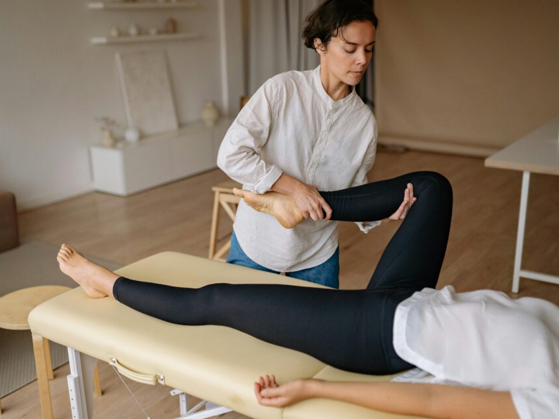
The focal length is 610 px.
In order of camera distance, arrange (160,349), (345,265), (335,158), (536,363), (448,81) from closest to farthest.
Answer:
(536,363), (160,349), (335,158), (345,265), (448,81)

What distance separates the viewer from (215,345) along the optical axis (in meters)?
1.42

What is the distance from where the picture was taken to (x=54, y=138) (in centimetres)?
422

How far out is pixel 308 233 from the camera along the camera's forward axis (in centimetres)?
179

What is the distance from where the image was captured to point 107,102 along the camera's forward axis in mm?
4548

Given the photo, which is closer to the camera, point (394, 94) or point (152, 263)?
point (152, 263)

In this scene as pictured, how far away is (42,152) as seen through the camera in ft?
13.6

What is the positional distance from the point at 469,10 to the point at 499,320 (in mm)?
4855

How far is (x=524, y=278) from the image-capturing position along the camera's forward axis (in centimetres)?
298

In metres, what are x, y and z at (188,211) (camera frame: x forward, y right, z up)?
(4.02, -0.60, -0.02)

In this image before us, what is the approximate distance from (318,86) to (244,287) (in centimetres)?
60

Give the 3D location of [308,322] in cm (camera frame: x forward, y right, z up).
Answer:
(138, 6, -25)

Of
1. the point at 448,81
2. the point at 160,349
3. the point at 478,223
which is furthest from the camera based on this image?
the point at 448,81

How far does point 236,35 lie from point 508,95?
2497 mm

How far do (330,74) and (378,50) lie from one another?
461 centimetres

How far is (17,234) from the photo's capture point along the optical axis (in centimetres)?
344

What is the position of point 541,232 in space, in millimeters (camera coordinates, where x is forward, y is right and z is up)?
(3566, 1512, -131)

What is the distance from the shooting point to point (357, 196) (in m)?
1.70

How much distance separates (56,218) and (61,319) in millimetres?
2553

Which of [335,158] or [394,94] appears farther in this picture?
[394,94]

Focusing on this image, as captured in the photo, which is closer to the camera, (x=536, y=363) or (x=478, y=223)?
(x=536, y=363)

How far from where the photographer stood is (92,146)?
4432mm

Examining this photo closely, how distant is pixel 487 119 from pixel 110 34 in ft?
11.0
